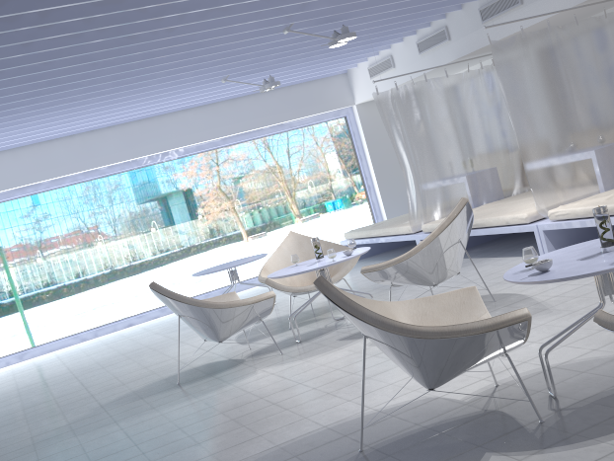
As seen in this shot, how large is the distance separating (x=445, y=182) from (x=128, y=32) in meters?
4.29

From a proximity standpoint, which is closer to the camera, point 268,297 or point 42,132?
point 268,297

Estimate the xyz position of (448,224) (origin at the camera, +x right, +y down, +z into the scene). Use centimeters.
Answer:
(96, -4, 590)

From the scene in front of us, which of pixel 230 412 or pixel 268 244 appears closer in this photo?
pixel 230 412

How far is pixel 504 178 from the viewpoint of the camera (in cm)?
965

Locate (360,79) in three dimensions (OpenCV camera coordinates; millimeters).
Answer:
(727, -2027, 11774)

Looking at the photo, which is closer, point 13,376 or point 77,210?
point 13,376

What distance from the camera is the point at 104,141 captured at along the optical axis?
1098cm

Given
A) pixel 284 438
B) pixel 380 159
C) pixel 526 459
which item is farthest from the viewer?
pixel 380 159

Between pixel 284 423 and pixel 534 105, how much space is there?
400cm

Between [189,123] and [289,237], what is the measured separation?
3856mm

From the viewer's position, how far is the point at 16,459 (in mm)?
5418

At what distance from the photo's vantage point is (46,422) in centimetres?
631

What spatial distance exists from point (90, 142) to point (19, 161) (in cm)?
85

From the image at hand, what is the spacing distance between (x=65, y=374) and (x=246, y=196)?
5428mm

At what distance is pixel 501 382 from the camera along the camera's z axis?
13.2ft

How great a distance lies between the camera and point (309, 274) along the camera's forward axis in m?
7.84

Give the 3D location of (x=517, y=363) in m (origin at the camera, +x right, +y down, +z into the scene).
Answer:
(1.05, 0.66, 4.27)

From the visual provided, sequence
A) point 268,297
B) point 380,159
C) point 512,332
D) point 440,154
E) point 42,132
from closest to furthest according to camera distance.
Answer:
point 512,332 < point 268,297 < point 440,154 < point 42,132 < point 380,159

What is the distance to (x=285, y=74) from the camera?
1066cm

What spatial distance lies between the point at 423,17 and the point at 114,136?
4.24m

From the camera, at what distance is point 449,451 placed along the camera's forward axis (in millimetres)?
3329

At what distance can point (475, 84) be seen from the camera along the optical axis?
957cm
